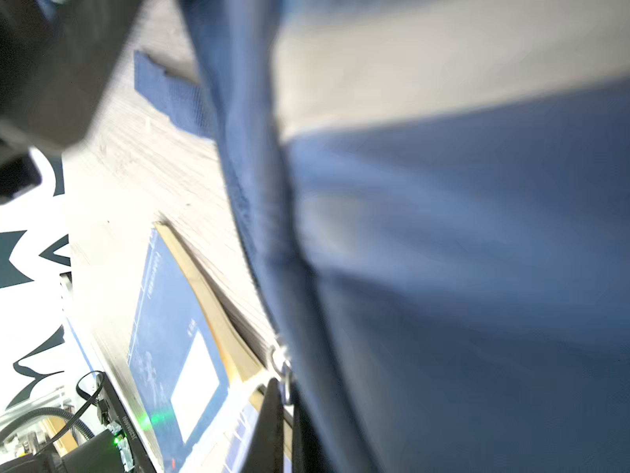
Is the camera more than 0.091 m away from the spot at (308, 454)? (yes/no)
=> no
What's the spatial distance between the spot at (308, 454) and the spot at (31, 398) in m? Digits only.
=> 0.800
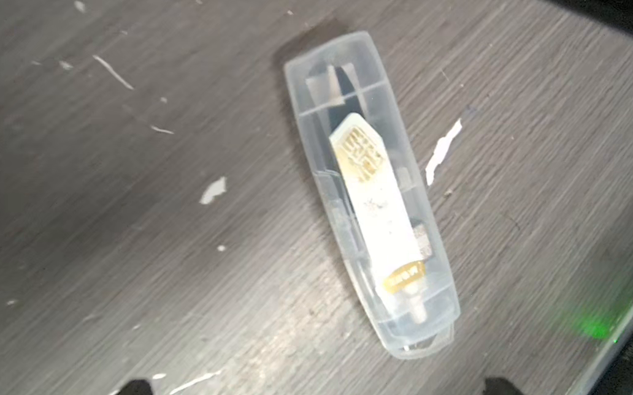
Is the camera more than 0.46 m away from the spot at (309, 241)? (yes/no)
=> no
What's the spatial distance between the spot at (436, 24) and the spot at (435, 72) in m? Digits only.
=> 0.023
